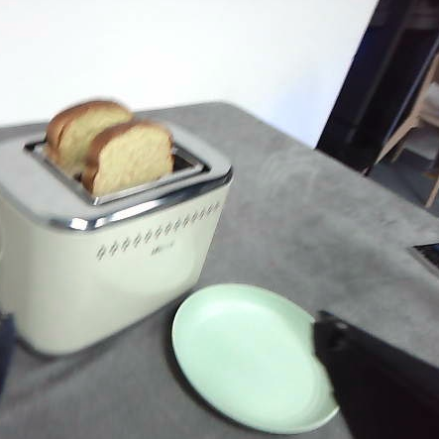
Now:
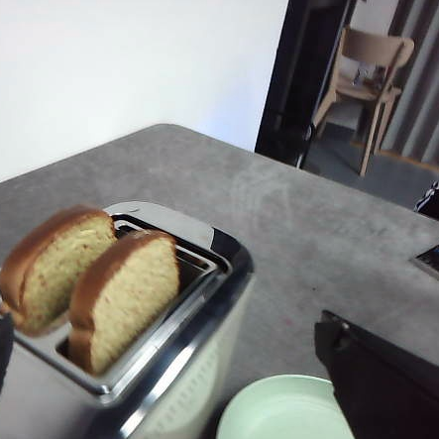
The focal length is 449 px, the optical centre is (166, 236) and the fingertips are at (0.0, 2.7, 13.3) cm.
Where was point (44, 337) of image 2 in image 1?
[67, 169]
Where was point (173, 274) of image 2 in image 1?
[166, 162]
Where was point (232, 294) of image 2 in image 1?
[203, 186]
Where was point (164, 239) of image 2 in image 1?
[163, 130]
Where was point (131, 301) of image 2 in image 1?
[129, 165]
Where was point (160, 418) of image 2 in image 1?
[127, 235]
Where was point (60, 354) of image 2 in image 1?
[75, 179]
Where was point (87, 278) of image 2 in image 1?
[101, 135]
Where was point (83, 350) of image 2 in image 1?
[90, 180]
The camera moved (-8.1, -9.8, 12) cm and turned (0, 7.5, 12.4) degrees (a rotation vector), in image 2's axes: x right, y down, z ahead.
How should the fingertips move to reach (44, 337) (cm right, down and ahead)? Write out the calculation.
Match in image 1: (67, 169)
Lens distortion: small
Without the rotation = (67, 169) rotated by (0, -7.5, -12.4) degrees = (-9, 197)
Shift in y = 197 − 337 = -140 px
Pixels from centre = 197 − 236 = -39 px
Depth = (focal length × move down − pixels from centre × move ahead) ÷ shift = (449 × (-9.8) − (-39) × 12) ÷ (-140) = (-4400.2 − (-468)) ÷ (-140) = -3932.2 ÷ (-140) = 28.1 cm
Right of the camera = (x − centre x) × depth ÷ focal length = (44 − 166) × 28.1 ÷ 449 = -7.6 cm
Down from the camera = (y − centre y) × depth ÷ focal length = (337 − 236) × 28.1 ÷ 449 = 6.3 cm
From the fingertips = (right, down, depth) − fingertips = (-7.6, 6.3, 28.1) − (0.0, 2.7, 13.3) = (-7.6, 3.6, 14.8) cm
Between the fingers? no
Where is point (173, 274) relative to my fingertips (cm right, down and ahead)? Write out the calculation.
Match in image 1: (166, 162)
Lens distortion: small
Without the rotation = (166, 162) rotated by (0, -7.5, -12.4) degrees = (91, 169)
Shift in y = 169 − 274 = -105 px
Pixels from centre = 169 − 236 = -67 px
Depth = (focal length × move down − pixels from centre × move ahead) ÷ shift = (449 × (-9.8) − (-67) × 12) ÷ (-105) = (-4400.2 − (-804)) ÷ (-105) = -3596.2 ÷ (-105) = 34.2 cm
Right of the camera = (x − centre x) × depth ÷ focal length = (173 − 166) × 34.2 ÷ 449 = 0.5 cm
Down from the camera = (y − centre y) × depth ÷ focal length = (274 − 236) × 34.2 ÷ 449 = 2.9 cm
From the fingertips = (right, down, depth) − fingertips = (0.5, 2.9, 34.2) − (0.0, 2.7, 13.3) = (0.5, 0.2, 20.9) cm
Between the fingers? no
